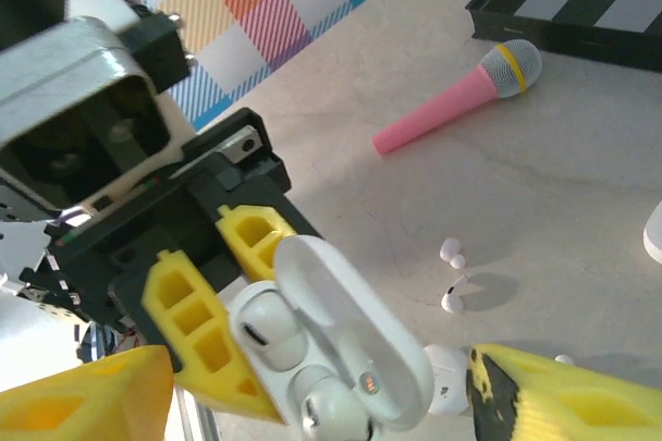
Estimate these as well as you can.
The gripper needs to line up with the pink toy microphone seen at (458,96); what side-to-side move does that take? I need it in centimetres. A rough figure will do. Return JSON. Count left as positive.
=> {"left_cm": -14}
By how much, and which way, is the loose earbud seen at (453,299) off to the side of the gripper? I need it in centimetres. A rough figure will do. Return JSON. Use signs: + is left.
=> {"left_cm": -11}
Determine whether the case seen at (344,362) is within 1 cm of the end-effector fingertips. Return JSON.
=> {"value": false}
